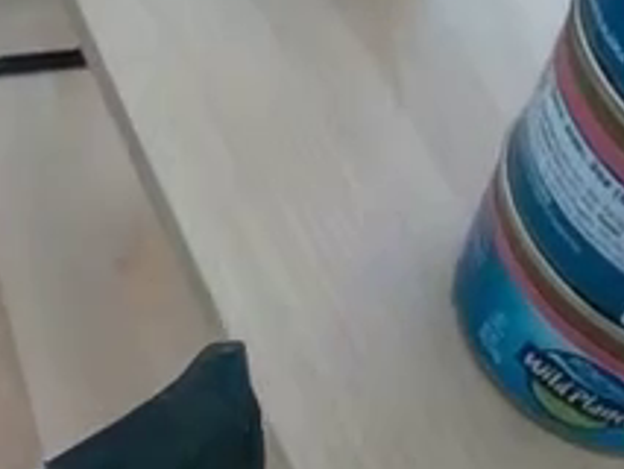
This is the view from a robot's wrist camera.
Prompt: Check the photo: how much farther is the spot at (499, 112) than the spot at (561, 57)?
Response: Around 4.2 in, I think.

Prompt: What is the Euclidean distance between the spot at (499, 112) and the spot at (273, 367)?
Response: 4.7 in

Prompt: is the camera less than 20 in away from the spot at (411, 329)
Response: Yes

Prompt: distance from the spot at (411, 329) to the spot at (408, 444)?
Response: Best guess: 1.2 in.

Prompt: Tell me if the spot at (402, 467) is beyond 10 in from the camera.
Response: No

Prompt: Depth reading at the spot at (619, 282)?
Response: Depth: 6.9 in.

